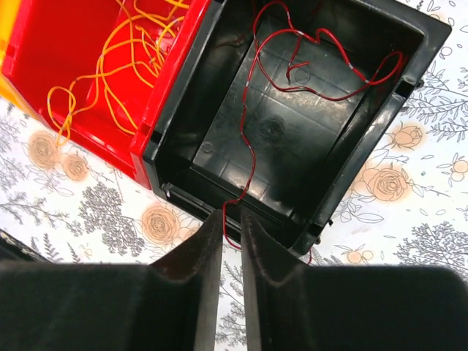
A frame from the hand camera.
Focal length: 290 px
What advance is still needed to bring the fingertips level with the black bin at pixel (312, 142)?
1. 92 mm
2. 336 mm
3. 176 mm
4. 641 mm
1
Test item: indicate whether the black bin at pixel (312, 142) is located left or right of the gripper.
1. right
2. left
1
